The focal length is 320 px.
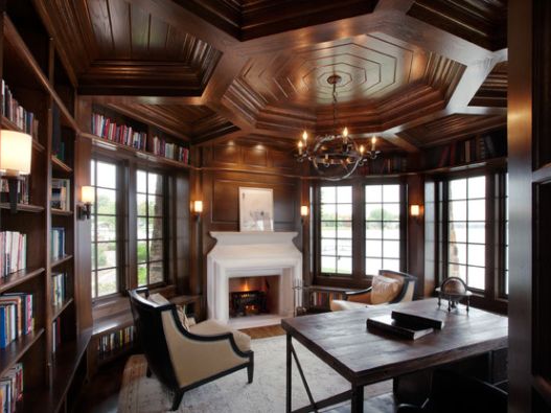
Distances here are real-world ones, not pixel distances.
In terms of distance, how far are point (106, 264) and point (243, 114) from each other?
242 cm

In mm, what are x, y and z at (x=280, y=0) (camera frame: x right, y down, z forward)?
(35, -1327, 2045)

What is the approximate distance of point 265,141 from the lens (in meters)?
5.08

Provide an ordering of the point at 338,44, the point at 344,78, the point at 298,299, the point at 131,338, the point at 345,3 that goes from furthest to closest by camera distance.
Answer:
the point at 298,299
the point at 131,338
the point at 344,78
the point at 338,44
the point at 345,3

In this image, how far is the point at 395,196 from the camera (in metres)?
5.49

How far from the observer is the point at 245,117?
12.1 feet

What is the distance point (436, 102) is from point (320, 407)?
311cm

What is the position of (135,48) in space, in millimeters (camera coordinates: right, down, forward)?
(-1154, -1302, 2631)

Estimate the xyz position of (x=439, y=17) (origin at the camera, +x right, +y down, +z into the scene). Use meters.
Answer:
(1.03, -1.19, 1.98)

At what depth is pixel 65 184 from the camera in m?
2.78

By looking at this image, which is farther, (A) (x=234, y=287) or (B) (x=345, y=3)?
(A) (x=234, y=287)

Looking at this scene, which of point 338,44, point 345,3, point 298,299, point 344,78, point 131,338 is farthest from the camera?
point 298,299

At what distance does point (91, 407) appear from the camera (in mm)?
2810

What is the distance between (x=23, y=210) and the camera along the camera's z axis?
6.72 feet

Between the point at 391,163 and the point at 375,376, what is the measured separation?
4.33 m

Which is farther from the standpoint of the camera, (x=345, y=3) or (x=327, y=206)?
(x=327, y=206)

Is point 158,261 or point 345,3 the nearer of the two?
point 345,3

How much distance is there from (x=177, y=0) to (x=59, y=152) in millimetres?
1638

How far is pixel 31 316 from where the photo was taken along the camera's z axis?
2038mm

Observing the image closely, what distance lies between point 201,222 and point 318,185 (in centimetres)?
227

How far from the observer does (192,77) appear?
2.98 metres

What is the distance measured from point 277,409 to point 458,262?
3.60 metres

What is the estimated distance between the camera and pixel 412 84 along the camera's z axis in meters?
3.23
